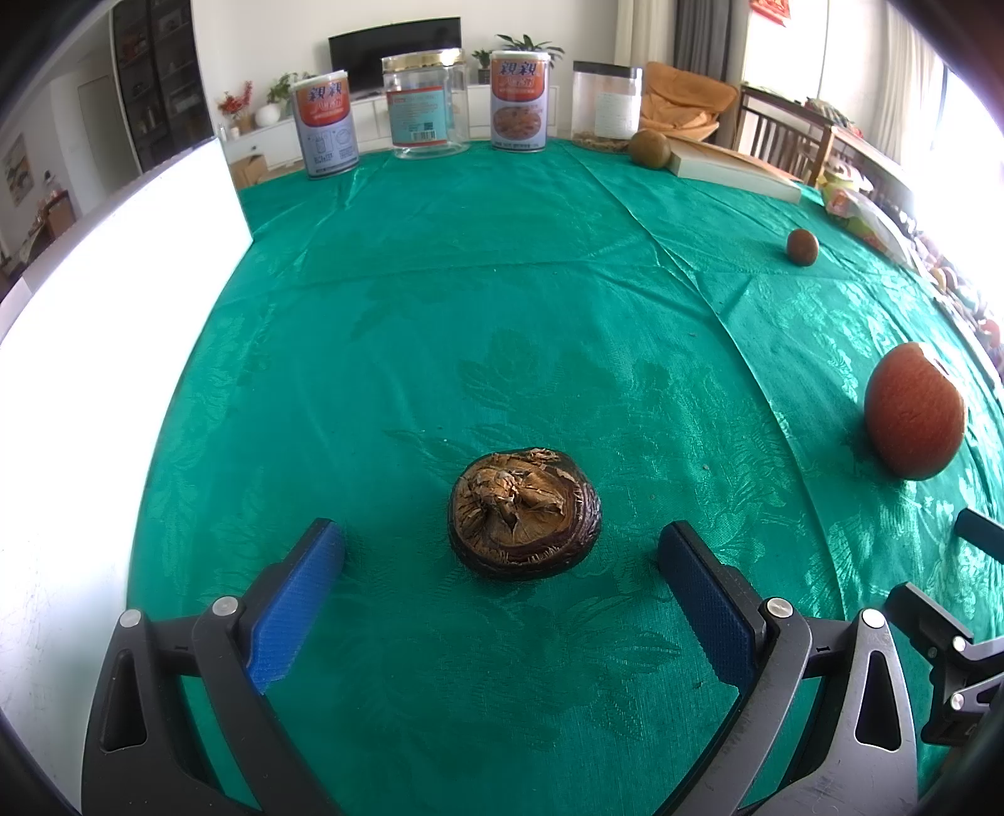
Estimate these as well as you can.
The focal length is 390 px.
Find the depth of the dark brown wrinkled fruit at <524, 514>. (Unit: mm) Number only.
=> 92
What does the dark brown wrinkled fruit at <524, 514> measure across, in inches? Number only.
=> 1.6
